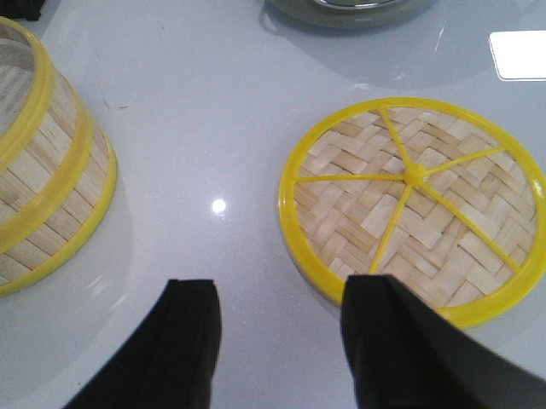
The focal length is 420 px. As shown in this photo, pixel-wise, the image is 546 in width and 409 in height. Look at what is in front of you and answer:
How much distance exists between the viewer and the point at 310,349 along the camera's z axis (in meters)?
0.32

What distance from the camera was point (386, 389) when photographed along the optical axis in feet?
0.25

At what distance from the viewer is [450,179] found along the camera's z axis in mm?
338

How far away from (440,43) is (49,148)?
0.41m

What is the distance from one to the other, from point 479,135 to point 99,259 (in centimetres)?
35.3

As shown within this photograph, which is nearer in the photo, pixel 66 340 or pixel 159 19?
pixel 66 340

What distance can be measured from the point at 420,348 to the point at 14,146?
11.69 inches

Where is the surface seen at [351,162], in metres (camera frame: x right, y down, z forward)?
(0.071, -0.028, 0.363)

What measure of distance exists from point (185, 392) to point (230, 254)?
294mm

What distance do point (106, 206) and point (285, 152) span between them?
6.98 inches

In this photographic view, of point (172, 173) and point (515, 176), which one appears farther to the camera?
point (172, 173)

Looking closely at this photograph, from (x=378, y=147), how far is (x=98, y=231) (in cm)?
26.4

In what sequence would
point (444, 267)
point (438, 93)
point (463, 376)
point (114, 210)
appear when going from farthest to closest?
point (438, 93) → point (114, 210) → point (444, 267) → point (463, 376)

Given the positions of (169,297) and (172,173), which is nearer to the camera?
(169,297)

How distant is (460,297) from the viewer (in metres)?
0.30

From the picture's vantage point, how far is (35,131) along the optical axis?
11.93 inches

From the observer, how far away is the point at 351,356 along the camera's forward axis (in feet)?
0.33

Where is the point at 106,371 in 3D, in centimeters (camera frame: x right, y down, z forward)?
(-3.0, 3.2, 7.7)

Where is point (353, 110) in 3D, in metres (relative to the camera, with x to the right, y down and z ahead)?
(0.081, -0.082, 0.408)

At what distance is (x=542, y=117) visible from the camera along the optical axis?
0.41 m

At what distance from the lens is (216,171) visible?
41.2 centimetres

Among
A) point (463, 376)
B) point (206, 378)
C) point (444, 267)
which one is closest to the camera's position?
point (463, 376)

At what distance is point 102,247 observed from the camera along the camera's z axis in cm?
37.9
